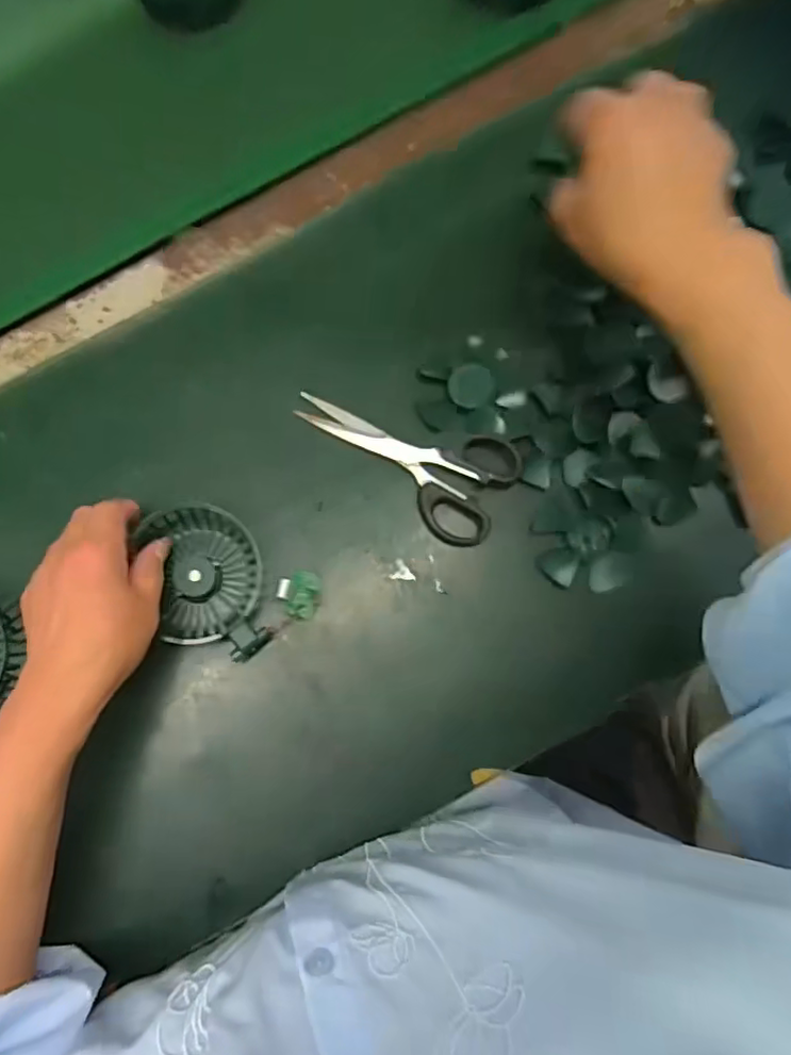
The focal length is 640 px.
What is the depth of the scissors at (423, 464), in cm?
43.8
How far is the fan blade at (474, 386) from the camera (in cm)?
43.7
